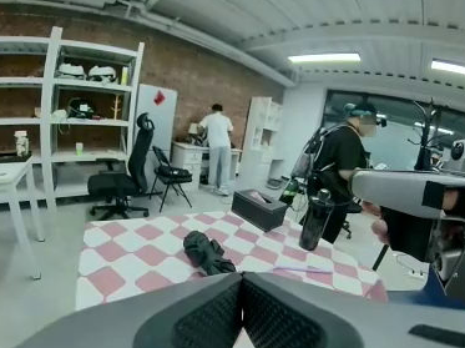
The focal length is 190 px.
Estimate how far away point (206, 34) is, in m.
2.602
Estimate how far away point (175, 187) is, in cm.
297.4
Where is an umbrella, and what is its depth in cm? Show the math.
Pixel: (208, 253)
Edge pixels: (197, 266), (219, 244)
Apparent size = √((219 - 197)² + (266 - 244)²) = 31 px
Physical size ≈ 8.6 cm
Depth = focal length · physical size / apparent size = 190 · 8.6 / 31 = 52.7 cm
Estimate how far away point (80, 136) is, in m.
2.193
